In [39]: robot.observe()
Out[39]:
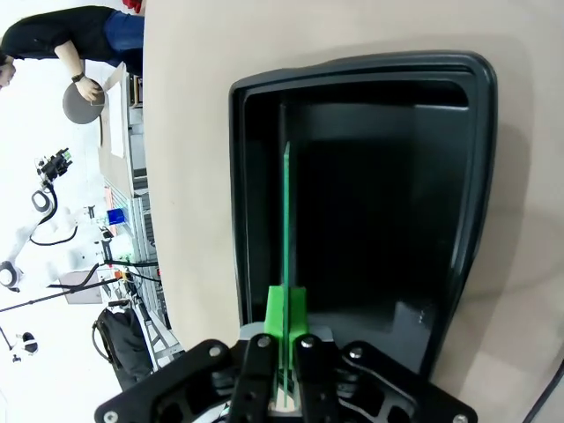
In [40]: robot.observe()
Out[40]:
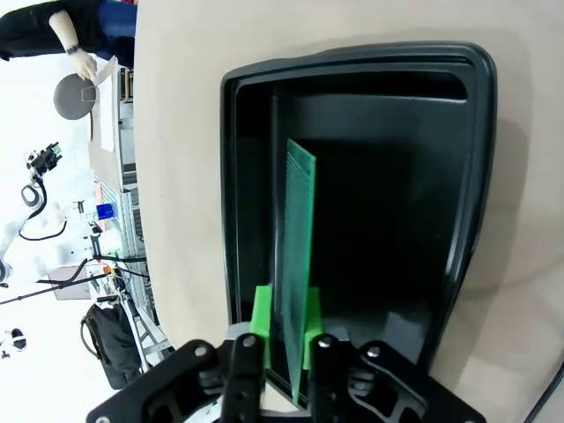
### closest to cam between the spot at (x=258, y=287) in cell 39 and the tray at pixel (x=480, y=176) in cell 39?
The tray at pixel (x=480, y=176) in cell 39, it seems.

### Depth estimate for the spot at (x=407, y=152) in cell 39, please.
Around 12.4 cm.

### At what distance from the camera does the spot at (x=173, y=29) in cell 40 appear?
That's 27.0 cm.

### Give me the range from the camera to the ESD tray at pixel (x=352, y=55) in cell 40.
Roughly 10.1 cm.

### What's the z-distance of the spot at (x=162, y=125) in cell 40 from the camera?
It's 32.4 cm away.

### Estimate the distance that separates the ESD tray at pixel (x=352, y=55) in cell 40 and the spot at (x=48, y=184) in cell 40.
It's about 293.5 cm.

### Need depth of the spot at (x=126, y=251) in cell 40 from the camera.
Looks like 134.1 cm.

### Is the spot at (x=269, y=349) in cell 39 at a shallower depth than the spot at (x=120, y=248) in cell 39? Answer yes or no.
yes

